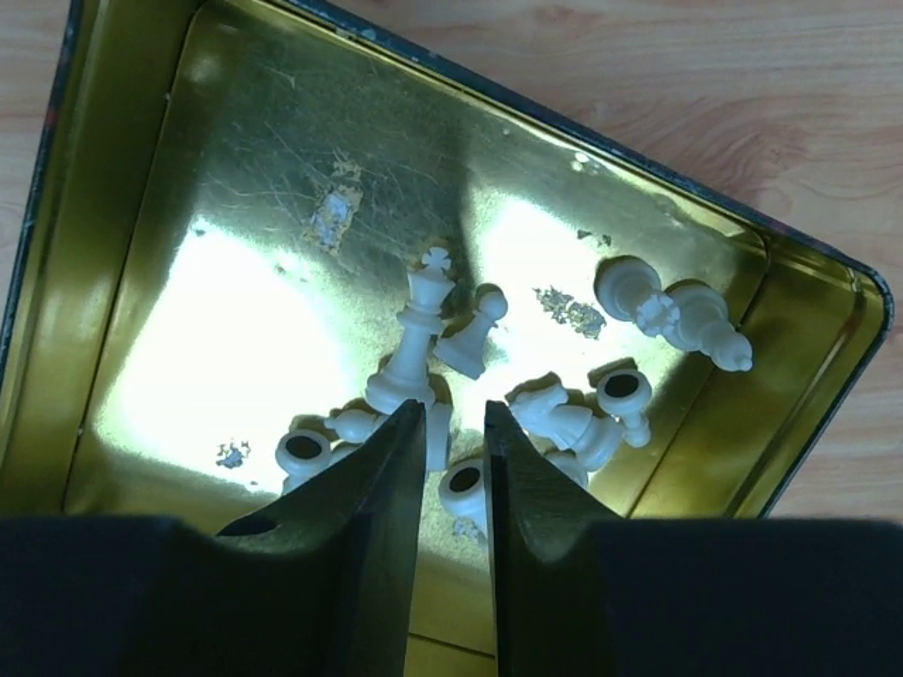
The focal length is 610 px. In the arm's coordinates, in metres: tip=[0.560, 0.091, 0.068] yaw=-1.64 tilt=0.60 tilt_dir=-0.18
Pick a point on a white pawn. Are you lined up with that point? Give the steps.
White pawn: at (456, 349)
Where the gripper would land if lowered straight down: (450, 376)
Error right in the image ≈ 0.001 m
Error up in the image ≈ 0.008 m
Image right, in the arm's axes = (cos(yaw), sin(yaw)) = (cos(-1.64), sin(-1.64)) = (-0.069, -0.998)
Image up, in the arm's axes = (-sin(yaw), cos(yaw)) = (0.998, -0.069)
Move = error right × image right + error up × image up = 0.001 × (-0.069, -0.998) + 0.008 × (0.998, -0.069) = (0.008, -0.002) m
New position = tip + move = (0.560, 0.091) + (0.008, -0.002) = (0.568, 0.089) m
Length of the move = √(0.008² + (-0.002)²) = 0.008 m
Lined up (within 0.02 m)? 0.008 < 0.02, so yes
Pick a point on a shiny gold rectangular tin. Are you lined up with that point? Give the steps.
Shiny gold rectangular tin: at (208, 299)
Where the gripper would land if lowered straight down: (450, 376)
Error right in the image ≈ -0.068 m
Error up in the image ≈ 0.022 m
Image right, in the arm's axes = (cos(yaw), sin(yaw)) = (cos(-1.64), sin(-1.64)) = (-0.069, -0.998)
Image up, in the arm's axes = (-sin(yaw), cos(yaw)) = (0.998, -0.069)
Move = error right × image right + error up × image up = -0.068 × (-0.069, -0.998) + 0.022 × (0.998, -0.069) = (0.027, 0.066) m
New position = tip + move = (0.560, 0.091) + (0.027, 0.066) = (0.587, 0.157) m
Length of the move = √(0.027² + 0.066²) = 0.071 m
Lined up (within 0.02 m)? 0.071 ≥ 0.02, so no
